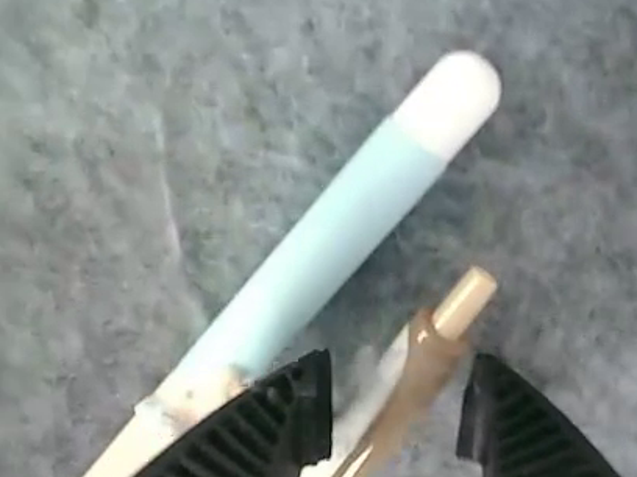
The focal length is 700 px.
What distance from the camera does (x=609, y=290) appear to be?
0.116 metres

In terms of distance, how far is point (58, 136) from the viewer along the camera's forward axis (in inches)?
5.09

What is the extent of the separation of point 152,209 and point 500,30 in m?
0.067

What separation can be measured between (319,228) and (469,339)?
0.034m

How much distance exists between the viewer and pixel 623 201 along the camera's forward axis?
0.113 m

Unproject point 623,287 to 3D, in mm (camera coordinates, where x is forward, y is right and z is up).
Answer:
(116, 52, -8)

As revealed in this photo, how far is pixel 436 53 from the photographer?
0.114 meters

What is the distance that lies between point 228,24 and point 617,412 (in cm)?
9.5

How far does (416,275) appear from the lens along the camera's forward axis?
0.122 m

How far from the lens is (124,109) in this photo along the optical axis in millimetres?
126

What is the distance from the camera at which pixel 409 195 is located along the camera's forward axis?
0.112 metres

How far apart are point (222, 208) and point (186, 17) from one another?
0.105ft

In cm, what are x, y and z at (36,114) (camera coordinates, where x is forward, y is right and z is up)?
(12.9, -4.9, 2.1)

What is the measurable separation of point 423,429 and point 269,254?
0.043 metres

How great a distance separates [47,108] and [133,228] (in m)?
0.025

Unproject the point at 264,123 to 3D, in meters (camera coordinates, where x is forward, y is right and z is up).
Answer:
(0.122, -0.009, 0.019)

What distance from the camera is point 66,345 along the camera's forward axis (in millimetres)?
138

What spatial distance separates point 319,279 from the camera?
4.57 inches
